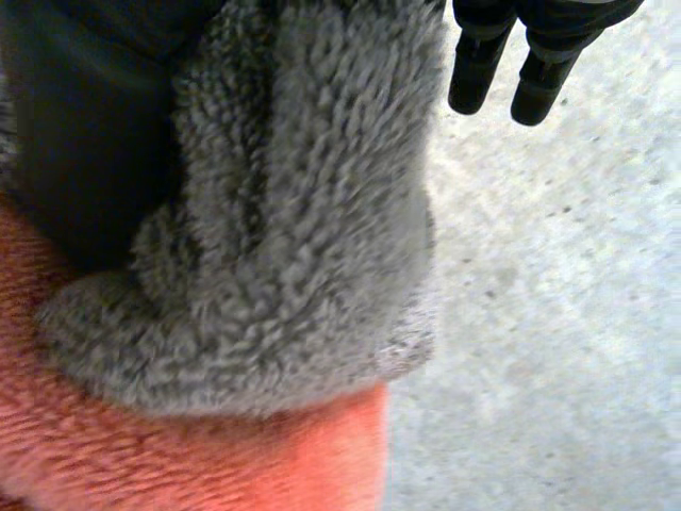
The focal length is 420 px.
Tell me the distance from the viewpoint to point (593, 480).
Approximately 0.543 meters
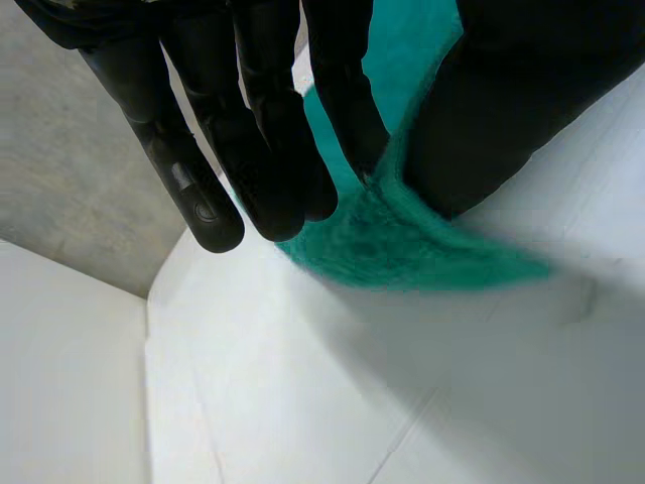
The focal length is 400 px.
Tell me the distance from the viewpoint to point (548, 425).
Approximately 0.124 meters
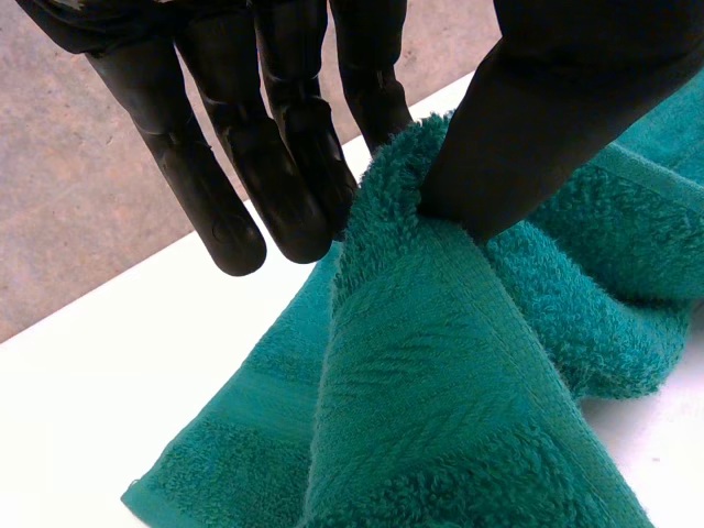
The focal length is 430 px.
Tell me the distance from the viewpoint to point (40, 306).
Approximately 0.548 meters
